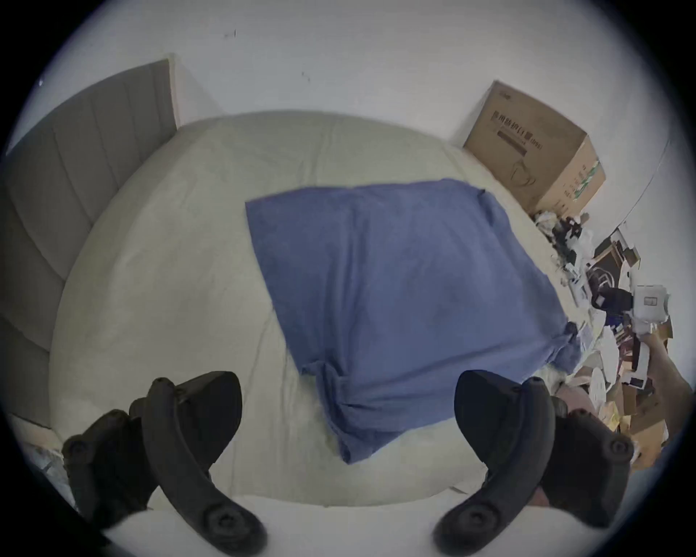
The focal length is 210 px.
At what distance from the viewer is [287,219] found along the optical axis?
314mm

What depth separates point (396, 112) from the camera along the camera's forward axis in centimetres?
76.1

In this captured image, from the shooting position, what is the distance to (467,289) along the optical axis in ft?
1.000

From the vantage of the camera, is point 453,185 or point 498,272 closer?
point 498,272

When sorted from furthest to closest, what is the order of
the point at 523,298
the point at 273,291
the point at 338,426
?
the point at 523,298, the point at 273,291, the point at 338,426

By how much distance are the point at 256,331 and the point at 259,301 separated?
0.123 feet

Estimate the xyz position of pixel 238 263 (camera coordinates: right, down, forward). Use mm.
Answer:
(-151, -23, 258)

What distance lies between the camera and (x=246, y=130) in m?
0.509

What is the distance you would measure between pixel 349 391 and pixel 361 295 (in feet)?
0.390

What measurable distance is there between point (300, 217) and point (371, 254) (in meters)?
0.132

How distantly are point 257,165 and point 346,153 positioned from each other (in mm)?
238

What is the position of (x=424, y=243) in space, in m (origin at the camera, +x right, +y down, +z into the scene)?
(0.132, -0.063, 0.339)

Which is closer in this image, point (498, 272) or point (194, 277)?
point (194, 277)

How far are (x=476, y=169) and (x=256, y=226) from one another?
924 millimetres

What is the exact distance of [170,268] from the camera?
23.0 cm

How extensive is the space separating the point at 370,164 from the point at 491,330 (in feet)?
1.513

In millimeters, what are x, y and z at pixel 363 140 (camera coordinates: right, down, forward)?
(50, -450, 570)

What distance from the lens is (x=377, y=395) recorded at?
19.6 cm

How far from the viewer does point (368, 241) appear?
31.6cm

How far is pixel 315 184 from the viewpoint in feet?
1.246

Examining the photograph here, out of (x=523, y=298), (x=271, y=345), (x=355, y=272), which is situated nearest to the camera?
(x=271, y=345)

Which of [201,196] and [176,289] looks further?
[201,196]

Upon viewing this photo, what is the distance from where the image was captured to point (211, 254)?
0.841 feet
